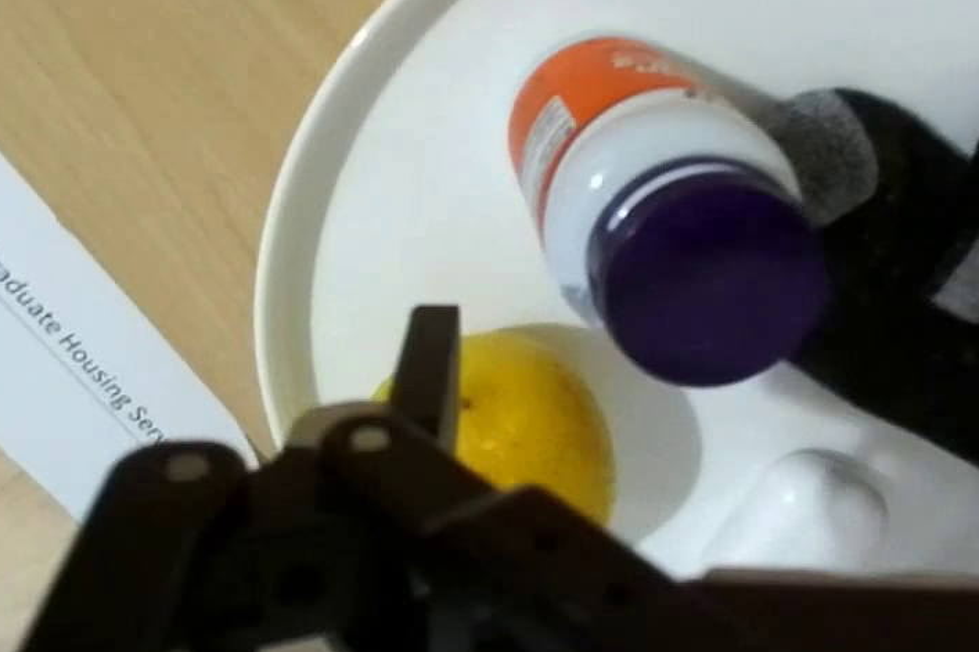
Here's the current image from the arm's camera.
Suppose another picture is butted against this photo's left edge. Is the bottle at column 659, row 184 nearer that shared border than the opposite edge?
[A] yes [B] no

[B] no

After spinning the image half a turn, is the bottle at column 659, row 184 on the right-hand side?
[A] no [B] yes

[A] no

